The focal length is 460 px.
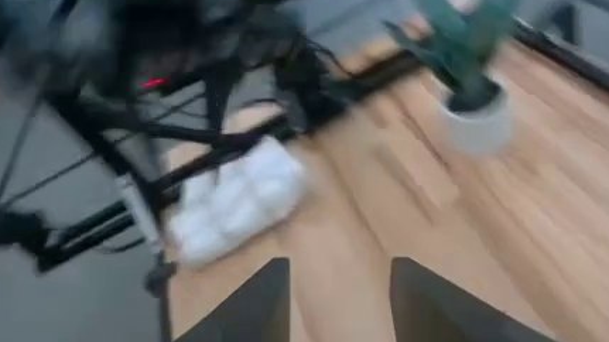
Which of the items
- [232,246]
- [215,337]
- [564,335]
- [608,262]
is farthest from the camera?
[232,246]

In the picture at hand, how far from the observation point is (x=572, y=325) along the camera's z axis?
0.473 m

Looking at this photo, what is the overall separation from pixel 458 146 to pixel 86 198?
7.955 feet

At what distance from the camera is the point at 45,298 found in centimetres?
213.2

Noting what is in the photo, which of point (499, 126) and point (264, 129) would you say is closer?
point (499, 126)

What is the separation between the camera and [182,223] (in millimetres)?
782

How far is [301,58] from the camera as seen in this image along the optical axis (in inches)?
31.38

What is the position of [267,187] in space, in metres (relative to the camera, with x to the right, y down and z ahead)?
(-0.059, 0.027, 0.735)

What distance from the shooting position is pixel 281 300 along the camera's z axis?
8.3 cm

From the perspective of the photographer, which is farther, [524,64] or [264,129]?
[264,129]

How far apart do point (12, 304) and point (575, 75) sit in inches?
99.37

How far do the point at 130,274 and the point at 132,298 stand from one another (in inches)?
5.56

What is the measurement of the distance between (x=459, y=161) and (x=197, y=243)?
1.402ft

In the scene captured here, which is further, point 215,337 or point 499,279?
point 499,279

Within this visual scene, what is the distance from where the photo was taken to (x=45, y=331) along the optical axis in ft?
6.475

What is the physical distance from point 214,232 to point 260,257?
90mm

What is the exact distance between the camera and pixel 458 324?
0.230 ft

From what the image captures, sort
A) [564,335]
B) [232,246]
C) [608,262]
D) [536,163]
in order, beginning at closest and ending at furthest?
[564,335] < [608,262] < [536,163] < [232,246]

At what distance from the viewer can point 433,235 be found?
0.615 meters

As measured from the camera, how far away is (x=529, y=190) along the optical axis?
605 millimetres

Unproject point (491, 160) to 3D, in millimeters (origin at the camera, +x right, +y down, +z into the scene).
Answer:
(270, -15, 662)

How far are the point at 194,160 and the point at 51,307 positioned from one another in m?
1.624

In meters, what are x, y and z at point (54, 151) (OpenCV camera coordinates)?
(-1.748, -0.131, 3.171)
